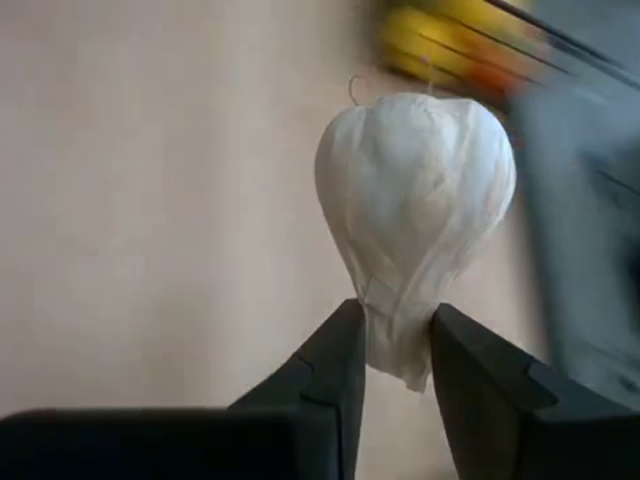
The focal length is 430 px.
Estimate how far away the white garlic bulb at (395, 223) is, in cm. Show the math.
Physical size: about 4.0 cm
Endpoints: (316, 186), (472, 259)
Size in the image = sqrt((472 - 316)^2 + (259 - 186)^2) = 172 px
Depth = focal length * physical size / size in the image = 430 * 4.0 / 172 = 10.0 cm
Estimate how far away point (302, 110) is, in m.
0.333
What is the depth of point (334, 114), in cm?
34.9
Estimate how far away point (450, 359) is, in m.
0.086
